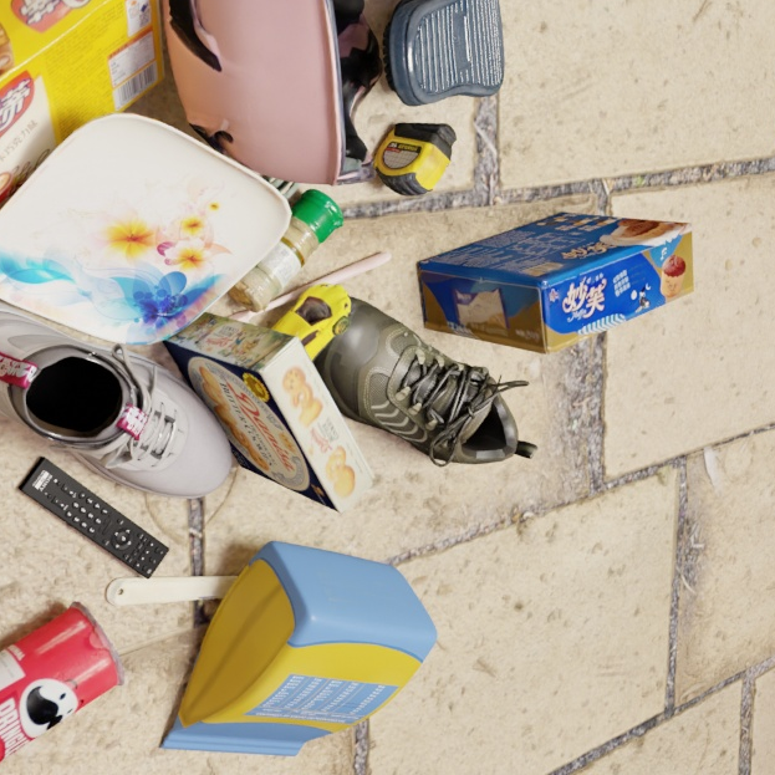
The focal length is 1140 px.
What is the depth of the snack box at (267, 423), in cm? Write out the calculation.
Opposite edges: (208, 313), (337, 511)
True size across the line of sight ≈ 18.2 cm
Size in the image = √((337 − 208)² + (511 − 313)²) = 236 px
Depth = focal length × true size / size in the image = 1140 × 18.2 / 236 = 87.9 cm
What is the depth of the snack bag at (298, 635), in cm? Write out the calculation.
Opposite edges: (200, 644), (434, 644)
True size across the line of sight ≈ 20.0 cm
Size in the image = 434 − 200 = 234 px
Depth = focal length × true size / size in the image = 1140 × 20.0 / 234 = 97.4 cm
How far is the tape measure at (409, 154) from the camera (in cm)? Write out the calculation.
Opposite edges: (373, 159), (450, 159)
True size across the line of sight ≈ 6.6 cm
Size in the image = 450 − 373 = 77 px
Depth = focal length × true size / size in the image = 1140 × 6.6 / 77 = 97.7 cm
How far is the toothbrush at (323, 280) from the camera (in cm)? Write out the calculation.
Opposite edges: (234, 319), (391, 254)
True size across the line of sight ≈ 14.5 cm
Size in the image = √((391 − 234)² + (319 − 254)²) = 170 px
Depth = focal length × true size / size in the image = 1140 × 14.5 / 170 = 97.2 cm
